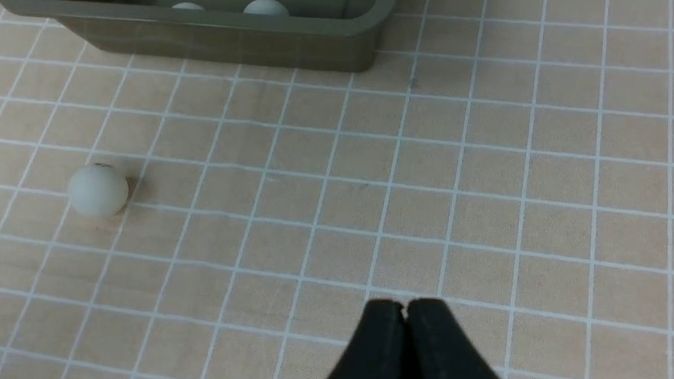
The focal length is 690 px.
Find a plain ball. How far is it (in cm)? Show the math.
Pixel: (99, 184)
Edges: (98, 164), (98, 216)
Size in pixels = 216 − 164 = 52 px
Physical size ≈ 3.8 cm
Depth = focal length × physical size ÷ size in pixels = 690 × 3.8 ÷ 52 = 50.4 cm
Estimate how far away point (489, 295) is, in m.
0.458
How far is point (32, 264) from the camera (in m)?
0.510
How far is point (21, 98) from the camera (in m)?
0.584
